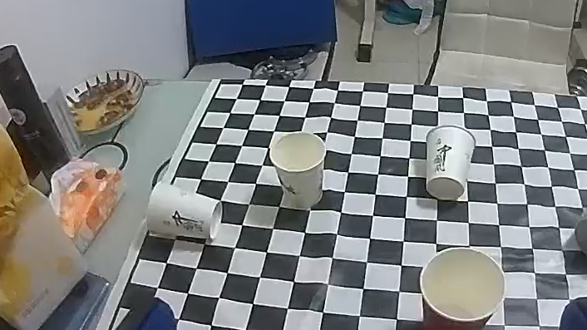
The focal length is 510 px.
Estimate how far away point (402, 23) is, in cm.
247.0
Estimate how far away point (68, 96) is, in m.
0.86
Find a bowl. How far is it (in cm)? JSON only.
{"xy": [105, 99], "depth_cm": 87.0}
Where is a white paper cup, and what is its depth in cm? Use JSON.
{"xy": [184, 212], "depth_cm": 63.3}
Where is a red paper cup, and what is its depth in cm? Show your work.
Position in the image: (461, 295)
Edge pixels: (421, 300), (503, 300)
Size in the image = 503 − 421 = 82 px
Real size ≈ 8.3 cm
Depth = focal length × real size ÷ size in the image = 510 × 8.3 ÷ 82 = 51.6 cm
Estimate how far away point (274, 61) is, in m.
1.49
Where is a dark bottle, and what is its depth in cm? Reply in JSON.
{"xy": [26, 108], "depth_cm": 60.9}
